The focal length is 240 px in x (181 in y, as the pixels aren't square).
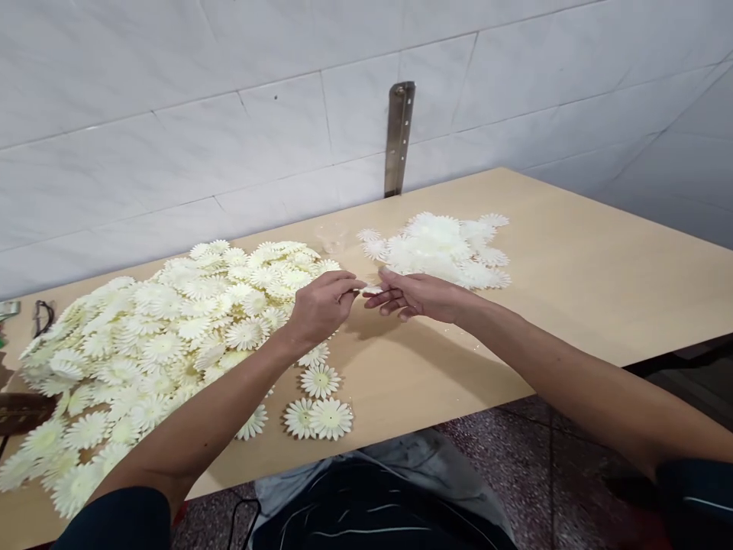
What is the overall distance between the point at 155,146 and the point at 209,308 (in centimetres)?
40.4

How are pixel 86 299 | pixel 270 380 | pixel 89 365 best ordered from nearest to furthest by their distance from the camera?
pixel 270 380 → pixel 89 365 → pixel 86 299

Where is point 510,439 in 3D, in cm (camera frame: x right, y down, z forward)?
(48.5, 75.8, 95.7)

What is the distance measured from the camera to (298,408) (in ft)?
1.041

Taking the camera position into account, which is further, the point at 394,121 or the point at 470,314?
the point at 394,121

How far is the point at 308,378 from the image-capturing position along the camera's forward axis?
1.135 ft

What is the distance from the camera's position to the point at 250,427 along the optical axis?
0.980ft

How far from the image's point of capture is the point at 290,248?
19.54 inches

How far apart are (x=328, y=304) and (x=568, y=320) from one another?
1.274 ft

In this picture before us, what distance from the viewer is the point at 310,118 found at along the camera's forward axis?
457 mm

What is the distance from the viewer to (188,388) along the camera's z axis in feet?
1.046

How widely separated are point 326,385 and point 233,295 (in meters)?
0.244

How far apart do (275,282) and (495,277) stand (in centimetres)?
40.3

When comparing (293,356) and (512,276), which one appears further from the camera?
(512,276)

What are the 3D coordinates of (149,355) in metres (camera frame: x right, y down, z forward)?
(-0.323, 0.162, 0.292)

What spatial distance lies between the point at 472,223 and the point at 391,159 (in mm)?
290

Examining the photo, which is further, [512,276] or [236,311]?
[512,276]

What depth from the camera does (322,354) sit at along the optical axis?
375mm

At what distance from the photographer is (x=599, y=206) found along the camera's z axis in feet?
2.160

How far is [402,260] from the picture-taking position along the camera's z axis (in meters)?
0.491

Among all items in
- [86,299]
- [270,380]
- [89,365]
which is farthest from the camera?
[86,299]

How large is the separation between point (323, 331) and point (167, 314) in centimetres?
25.9

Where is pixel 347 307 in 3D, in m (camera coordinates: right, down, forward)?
(-0.027, 0.058, 0.328)
